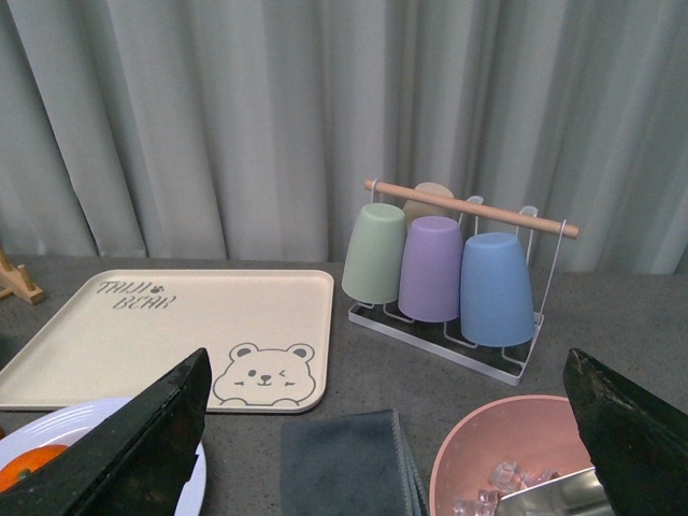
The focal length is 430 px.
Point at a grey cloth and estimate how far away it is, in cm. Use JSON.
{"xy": [347, 464], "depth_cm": 38.2}
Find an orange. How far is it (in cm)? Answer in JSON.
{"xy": [37, 457], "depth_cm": 35.2}
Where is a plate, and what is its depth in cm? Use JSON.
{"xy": [62, 427], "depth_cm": 41.6}
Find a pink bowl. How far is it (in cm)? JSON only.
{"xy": [531, 430], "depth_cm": 34.3}
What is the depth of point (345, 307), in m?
0.61
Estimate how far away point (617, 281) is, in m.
0.67
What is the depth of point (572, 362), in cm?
9.8
